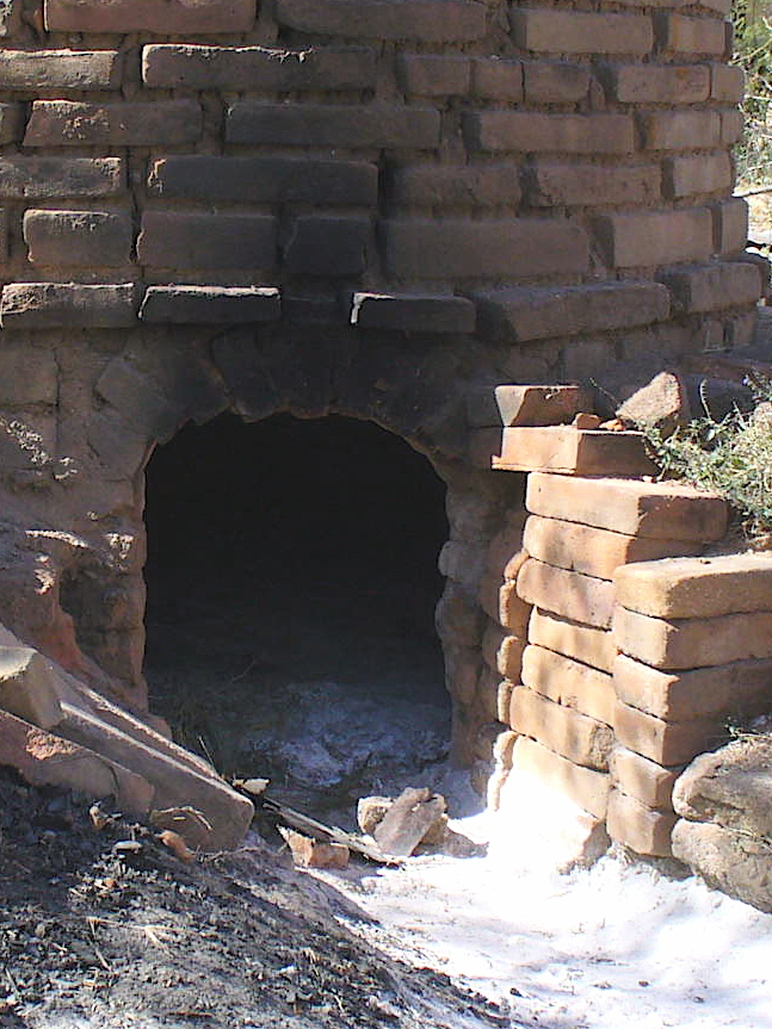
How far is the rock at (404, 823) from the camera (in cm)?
440.2
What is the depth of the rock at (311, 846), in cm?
403.9
